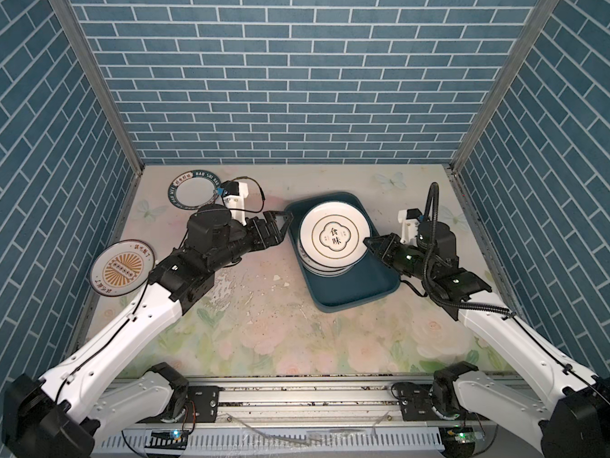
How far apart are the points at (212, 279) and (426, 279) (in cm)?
39.0
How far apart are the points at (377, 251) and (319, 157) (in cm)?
60.5
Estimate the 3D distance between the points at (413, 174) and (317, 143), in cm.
37.6
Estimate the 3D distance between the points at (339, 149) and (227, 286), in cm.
63.5
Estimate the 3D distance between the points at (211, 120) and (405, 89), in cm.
64.0
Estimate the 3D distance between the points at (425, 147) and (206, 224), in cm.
97.5
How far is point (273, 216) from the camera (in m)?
0.642
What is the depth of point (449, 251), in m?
0.619
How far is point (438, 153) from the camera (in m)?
1.257
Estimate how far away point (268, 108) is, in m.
1.096
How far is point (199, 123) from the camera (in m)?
1.154
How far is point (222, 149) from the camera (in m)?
1.243
